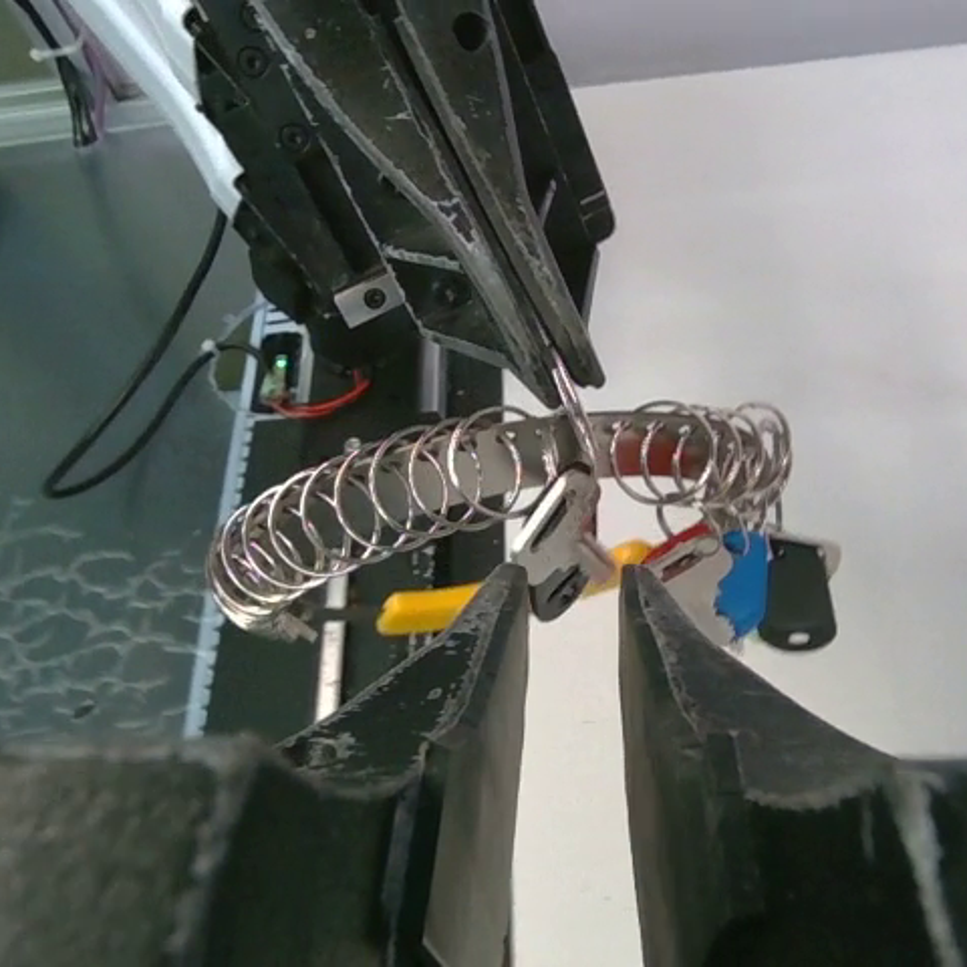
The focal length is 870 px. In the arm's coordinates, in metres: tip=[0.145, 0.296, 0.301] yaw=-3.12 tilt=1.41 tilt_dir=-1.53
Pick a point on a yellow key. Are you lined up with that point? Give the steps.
Yellow key: pixel (416, 613)
Where the gripper would land if it went straight down: (645, 833)
Gap right in the image ~ -0.054 m
Gap up in the image ~ 0.030 m
Image right, in the arm's axes = (cos(yaw), sin(yaw)) = (cos(-3.12), sin(-3.12)) = (-1.000, -0.022)
Image up, in the arm's axes = (-sin(yaw), cos(yaw)) = (0.022, -1.000)
Move = gap right * image right + gap up * image up = -0.054 * (-1.000, -0.022) + 0.030 * (0.022, -1.000) = (0.055, -0.029) m
New position = tip + move = (0.145, 0.296) + (0.055, -0.029) = (0.200, 0.267) m
Distance to move = sqrt(0.055**2 + (-0.029)**2) = 0.062 m
Lined up (within 0.02 m)? 0.062 >= 0.02, so no
